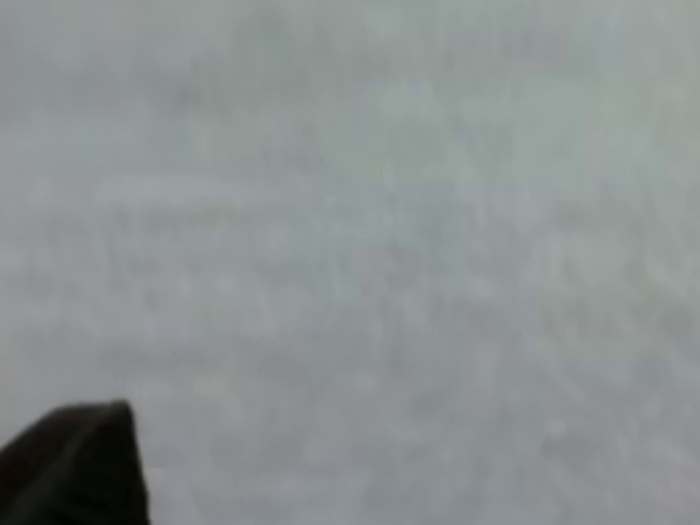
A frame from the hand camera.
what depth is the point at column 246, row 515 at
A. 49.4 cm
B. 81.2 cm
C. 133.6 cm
A. 49.4 cm
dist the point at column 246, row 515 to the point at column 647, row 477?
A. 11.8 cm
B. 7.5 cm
A. 11.8 cm
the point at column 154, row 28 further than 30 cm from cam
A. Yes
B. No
A. Yes
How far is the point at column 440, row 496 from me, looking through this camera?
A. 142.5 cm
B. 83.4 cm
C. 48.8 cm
C. 48.8 cm
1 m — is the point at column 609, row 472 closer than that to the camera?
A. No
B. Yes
B. Yes
